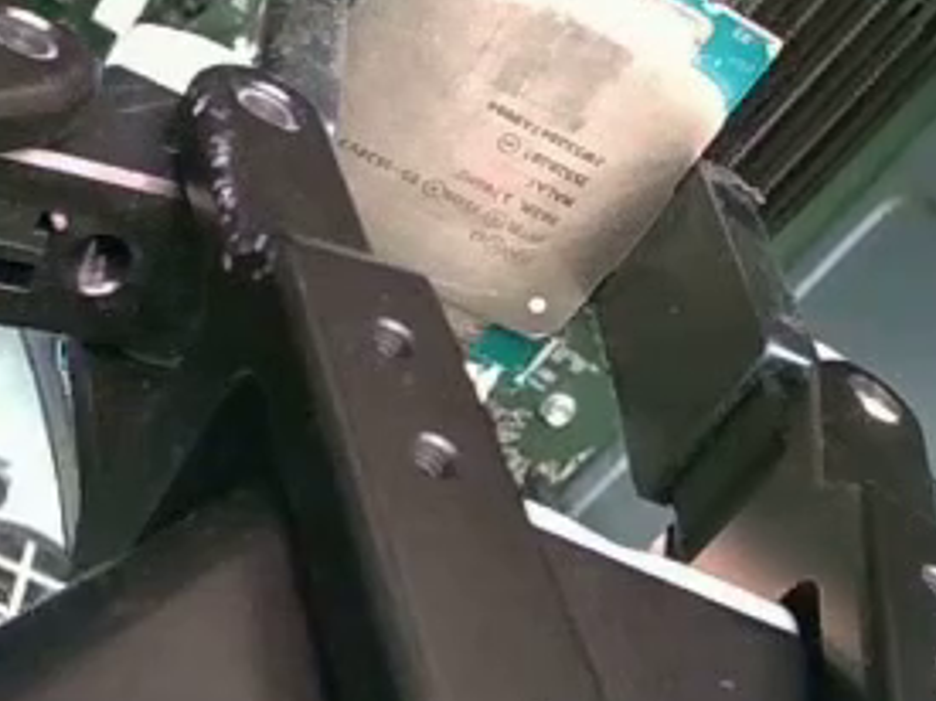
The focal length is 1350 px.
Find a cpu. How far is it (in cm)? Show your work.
Pixel: (549, 113)
Edges: (345, 21), (659, 212)
Size in the image = sqrt((659 - 345)^2 + (212 - 21)^2) = 368 px
Physical size ≈ 4.2 cm
Depth = focal length * physical size / size in the image = 1350 * 4.2 / 368 = 15.4 cm
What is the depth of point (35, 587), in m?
0.326
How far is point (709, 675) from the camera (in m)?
0.083
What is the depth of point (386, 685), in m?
0.064
